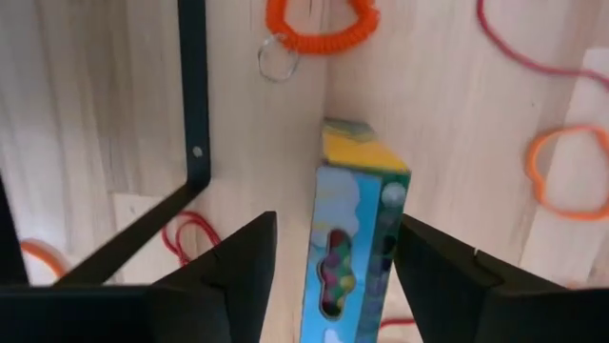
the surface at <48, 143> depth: 19.5cm
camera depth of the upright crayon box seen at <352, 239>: 9.1cm
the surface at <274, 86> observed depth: 17.7cm
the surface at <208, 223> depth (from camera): 20.6cm
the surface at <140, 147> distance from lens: 19.3cm
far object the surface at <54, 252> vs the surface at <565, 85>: The surface at <54, 252>
